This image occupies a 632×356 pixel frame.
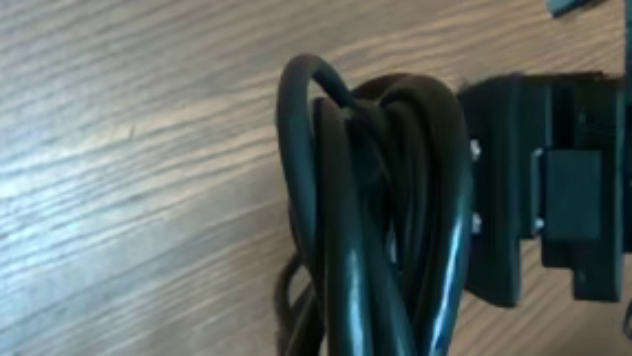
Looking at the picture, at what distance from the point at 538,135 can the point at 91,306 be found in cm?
25.6

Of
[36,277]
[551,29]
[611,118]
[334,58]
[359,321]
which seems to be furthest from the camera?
[551,29]

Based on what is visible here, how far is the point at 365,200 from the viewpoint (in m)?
0.096

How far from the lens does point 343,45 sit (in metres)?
0.480

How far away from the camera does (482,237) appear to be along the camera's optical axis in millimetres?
211

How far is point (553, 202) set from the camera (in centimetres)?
21.0

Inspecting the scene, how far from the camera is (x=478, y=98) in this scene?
20.8 centimetres

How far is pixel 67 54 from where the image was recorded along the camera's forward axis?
0.400m

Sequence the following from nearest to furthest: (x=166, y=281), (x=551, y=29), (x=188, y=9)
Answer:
(x=166, y=281) → (x=188, y=9) → (x=551, y=29)

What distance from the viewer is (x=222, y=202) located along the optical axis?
41.6 cm

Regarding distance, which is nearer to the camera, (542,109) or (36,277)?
(542,109)

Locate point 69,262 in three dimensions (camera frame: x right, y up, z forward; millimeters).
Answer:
(-121, -42, 375)

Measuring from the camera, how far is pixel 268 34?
45.6cm

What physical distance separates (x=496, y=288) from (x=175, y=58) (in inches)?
10.84

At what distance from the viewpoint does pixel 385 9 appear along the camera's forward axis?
502 mm

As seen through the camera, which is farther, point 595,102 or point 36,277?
point 36,277

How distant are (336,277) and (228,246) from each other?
12.93 inches

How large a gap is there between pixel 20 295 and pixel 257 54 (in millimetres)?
190

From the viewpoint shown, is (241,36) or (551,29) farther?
(551,29)

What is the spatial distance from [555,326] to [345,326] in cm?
45.4

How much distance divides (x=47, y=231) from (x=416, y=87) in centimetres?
30.6

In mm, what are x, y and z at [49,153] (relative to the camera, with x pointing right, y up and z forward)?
(-134, 13, 383)

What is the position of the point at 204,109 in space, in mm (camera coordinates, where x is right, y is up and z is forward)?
(-63, 40, 426)
